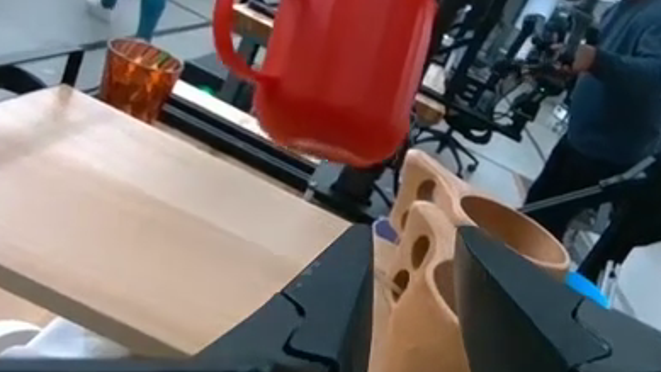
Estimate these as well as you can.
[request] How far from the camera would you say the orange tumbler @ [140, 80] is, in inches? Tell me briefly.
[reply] In camera coordinates, the orange tumbler @ [140, 80] has a depth of 26.8 inches.
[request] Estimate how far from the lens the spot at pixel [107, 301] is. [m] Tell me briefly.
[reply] The spot at pixel [107, 301] appears at a camera distance of 0.263 metres.
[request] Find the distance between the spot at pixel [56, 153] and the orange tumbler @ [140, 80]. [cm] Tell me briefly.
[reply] Between the spot at pixel [56, 153] and the orange tumbler @ [140, 80], the distance is 35.3 centimetres.
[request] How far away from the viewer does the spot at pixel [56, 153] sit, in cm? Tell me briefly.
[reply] The distance between the lens and the spot at pixel [56, 153] is 35.2 centimetres.
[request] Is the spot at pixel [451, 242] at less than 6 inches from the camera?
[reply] no
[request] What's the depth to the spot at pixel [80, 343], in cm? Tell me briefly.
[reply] The distance between the lens and the spot at pixel [80, 343] is 37.6 centimetres.
